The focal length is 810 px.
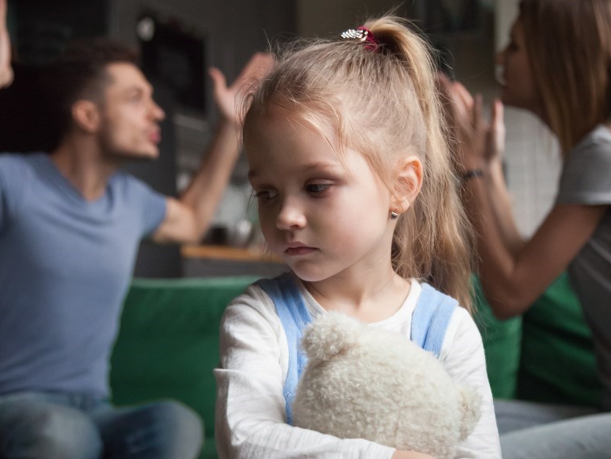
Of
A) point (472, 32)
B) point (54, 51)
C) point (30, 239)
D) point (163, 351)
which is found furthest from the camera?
point (472, 32)

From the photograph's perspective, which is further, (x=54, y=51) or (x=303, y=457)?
(x=54, y=51)

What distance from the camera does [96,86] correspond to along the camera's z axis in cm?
196

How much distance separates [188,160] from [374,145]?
13.0ft

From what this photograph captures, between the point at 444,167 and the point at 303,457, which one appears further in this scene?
the point at 444,167

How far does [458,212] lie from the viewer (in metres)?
0.77

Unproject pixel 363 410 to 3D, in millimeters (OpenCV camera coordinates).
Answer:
(43, 134, 598)

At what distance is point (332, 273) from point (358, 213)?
0.06 metres

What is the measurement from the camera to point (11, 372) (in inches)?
63.0

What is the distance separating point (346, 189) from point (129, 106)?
1.39 m

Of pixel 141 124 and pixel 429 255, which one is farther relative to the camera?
pixel 141 124

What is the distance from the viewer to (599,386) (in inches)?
68.7

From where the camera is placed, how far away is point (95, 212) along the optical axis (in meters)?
1.81

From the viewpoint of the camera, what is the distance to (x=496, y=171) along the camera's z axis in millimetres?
1255

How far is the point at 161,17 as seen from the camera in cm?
413

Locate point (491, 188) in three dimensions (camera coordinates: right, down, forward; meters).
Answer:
(0.29, -0.06, 1.26)

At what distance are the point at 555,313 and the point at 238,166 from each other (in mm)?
3541

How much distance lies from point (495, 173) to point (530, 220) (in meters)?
4.07

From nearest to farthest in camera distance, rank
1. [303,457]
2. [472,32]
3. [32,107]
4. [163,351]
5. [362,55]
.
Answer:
[303,457] < [362,55] < [163,351] < [32,107] < [472,32]

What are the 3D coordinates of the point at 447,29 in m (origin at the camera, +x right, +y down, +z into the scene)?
(0.89, -1.25, 5.03)

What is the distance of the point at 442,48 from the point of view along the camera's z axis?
0.81 m

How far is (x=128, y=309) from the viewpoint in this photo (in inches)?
80.3

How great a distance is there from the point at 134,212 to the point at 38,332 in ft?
1.26
